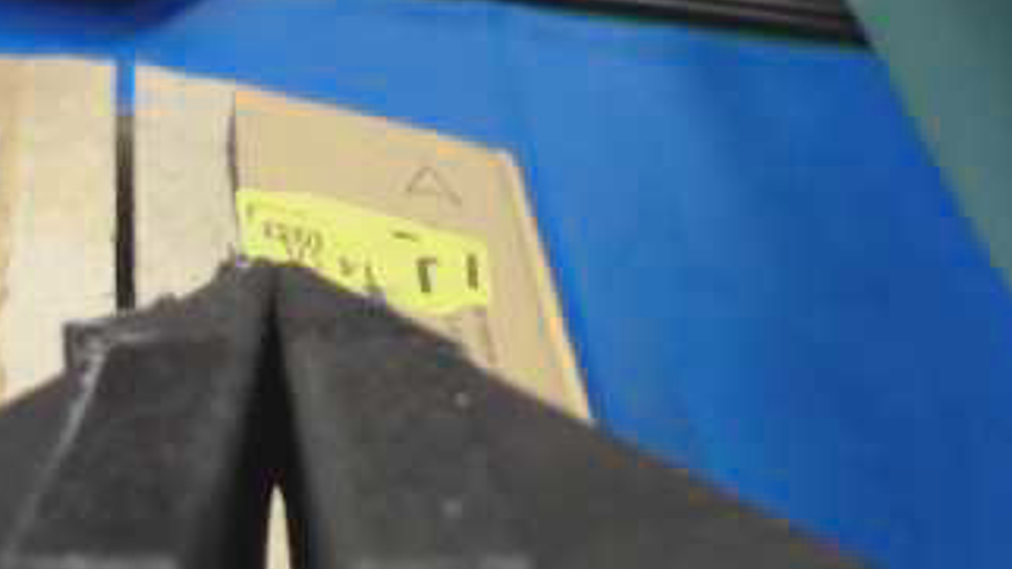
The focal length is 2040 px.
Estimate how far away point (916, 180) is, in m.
0.782
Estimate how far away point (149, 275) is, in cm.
43.9
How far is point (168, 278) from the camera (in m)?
0.440
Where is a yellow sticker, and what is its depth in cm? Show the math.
Pixel: (429, 271)
Edges: (241, 219), (492, 289)
Apparent size = sqrt((492 - 241)^2 + (289 - 219)^2) = 261 px
Real size: about 6.0 cm
Depth = focal length * real size / apparent size = 2040 * 6.0 / 261 = 46.9 cm
